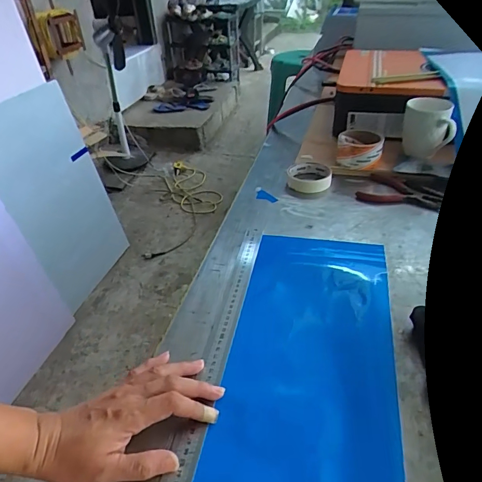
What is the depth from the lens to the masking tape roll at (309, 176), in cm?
77.5
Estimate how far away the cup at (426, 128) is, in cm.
78.2
